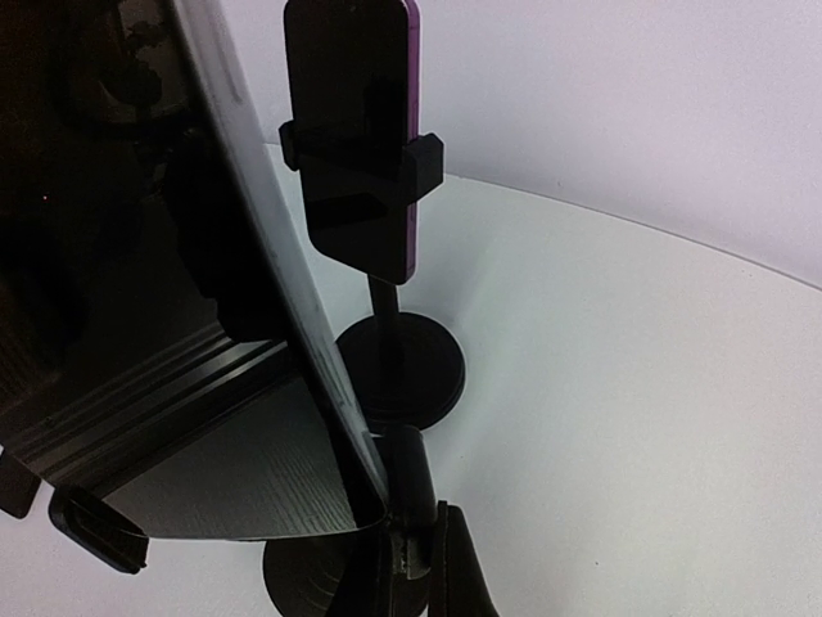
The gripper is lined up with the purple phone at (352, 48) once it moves 1.8 centimeters left and 11.4 centimeters up.
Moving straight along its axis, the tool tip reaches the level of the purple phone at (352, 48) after 13.2 centimeters.
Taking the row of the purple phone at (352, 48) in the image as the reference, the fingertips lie below it.
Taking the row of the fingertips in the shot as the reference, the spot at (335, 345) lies above it.
